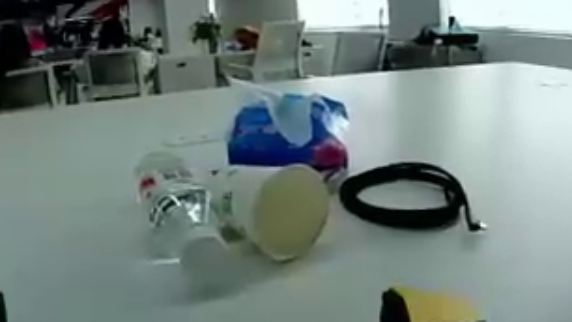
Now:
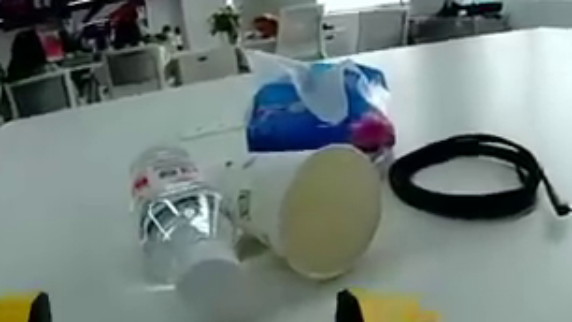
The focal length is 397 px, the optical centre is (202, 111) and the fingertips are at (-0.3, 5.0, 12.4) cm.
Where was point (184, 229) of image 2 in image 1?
[183, 217]
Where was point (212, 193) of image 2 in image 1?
[204, 192]
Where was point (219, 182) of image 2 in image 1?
[208, 185]
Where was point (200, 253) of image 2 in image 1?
[198, 233]
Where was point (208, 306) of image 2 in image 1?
[201, 272]
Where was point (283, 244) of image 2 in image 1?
[255, 234]
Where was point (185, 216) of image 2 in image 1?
[185, 208]
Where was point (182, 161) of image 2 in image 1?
[179, 167]
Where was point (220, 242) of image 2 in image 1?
[211, 227]
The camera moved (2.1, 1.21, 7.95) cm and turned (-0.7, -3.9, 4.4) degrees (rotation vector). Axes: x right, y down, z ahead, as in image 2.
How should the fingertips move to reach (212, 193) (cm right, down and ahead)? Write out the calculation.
Match in image 1: (204, 192)
Lens distortion: small
Corrected for the turn = (204, 192) rotated by (0.7, 3.9, -4.4) degrees = (237, 186)
Shift in x = 237 - 212 = 25 px
Pixels from centre = 237 - 202 = 35 px
Depth = (focal length · move right - pixels from centre · move ahead) / shift = (397 · 2.1 - 35 · 7.95) / 25 = (833.7 - 278.25) / 25 = 555.45 / 25 = 22.2 cm
Right of the camera = (x - centre x) · depth / focal length = (212 - 202) · 22.2 / 397 = 0.6 cm
Down from the camera = (y - centre y) · depth / focal length = (193 - 111) · 22.2 / 397 = 4.6 cm
Offset = (right, down, depth) - fingertips = (0.6, 4.6, 22.2) - (-0.3, 5.0, 12.4) = (0.9, -0.4, 9.8) cm
Would the fingertips close on that exact spot? no
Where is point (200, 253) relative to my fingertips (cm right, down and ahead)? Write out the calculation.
Match in image 1: (198, 233)
Lens distortion: small
Corrected for the turn = (198, 233) rotated by (0.7, 3.9, -4.4) degrees = (234, 227)
Shift in x = 234 - 200 = 34 px
Pixels from centre = 234 - 202 = 32 px
Depth = (focal length · move right - pixels from centre · move ahead) / shift = (397 · 2.1 - 32 · 7.95) / 34 = (833.7 - 254.4) / 34 = 579.3 / 34 = 17.0 cm
Right of the camera ≈ -0.1 cm
Down from the camera ≈ 6.4 cm
Offset = (right, down, depth) - fingertips = (-0.1, 6.4, 17.0) - (-0.3, 5.0, 12.4) = (0.2, 1.4, 4.6) cm
Would the fingertips close on that exact spot? no
